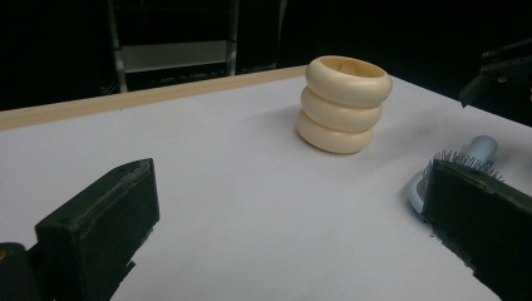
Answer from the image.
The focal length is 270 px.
gripper aperture needed for the cream holder (centimetres)?
Probably around 10 centimetres.
